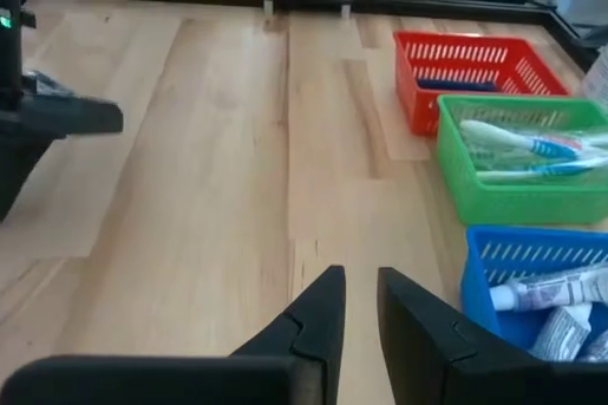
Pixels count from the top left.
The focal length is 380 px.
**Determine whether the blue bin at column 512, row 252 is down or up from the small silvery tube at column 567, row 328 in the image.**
up

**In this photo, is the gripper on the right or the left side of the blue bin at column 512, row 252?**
left

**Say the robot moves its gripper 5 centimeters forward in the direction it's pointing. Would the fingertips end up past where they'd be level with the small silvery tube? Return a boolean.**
False

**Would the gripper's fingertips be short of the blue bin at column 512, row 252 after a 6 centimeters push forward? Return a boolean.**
True

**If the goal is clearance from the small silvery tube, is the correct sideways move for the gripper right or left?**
left

